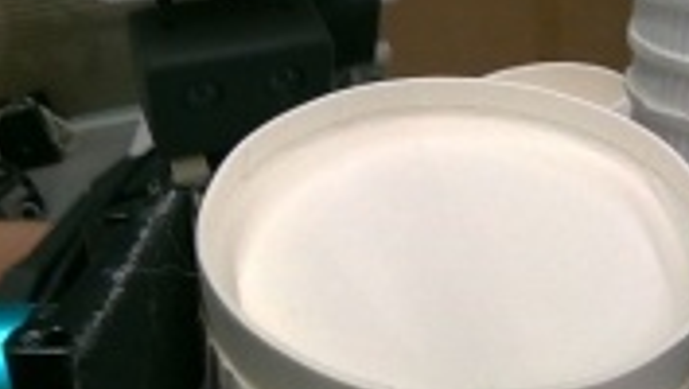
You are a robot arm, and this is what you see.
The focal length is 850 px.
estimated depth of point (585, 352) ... 0.082 metres
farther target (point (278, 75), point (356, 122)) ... point (278, 75)
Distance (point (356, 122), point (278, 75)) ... 0.082 metres
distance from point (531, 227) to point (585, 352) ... 0.019 metres
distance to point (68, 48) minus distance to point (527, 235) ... 2.538 metres
